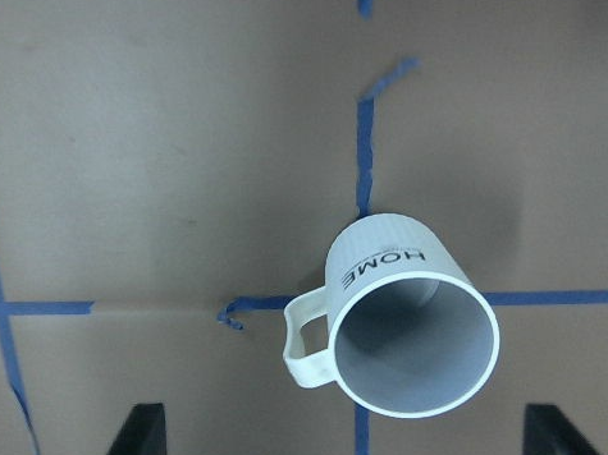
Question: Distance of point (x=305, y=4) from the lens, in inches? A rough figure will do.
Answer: 13

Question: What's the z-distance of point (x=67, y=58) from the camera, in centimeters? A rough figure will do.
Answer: 33

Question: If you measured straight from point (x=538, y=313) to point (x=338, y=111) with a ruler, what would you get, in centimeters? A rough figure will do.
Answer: 19

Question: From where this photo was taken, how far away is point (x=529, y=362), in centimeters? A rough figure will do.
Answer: 41

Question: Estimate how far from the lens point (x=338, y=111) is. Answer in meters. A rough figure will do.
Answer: 0.35

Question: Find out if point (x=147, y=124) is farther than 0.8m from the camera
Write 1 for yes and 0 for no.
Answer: 0

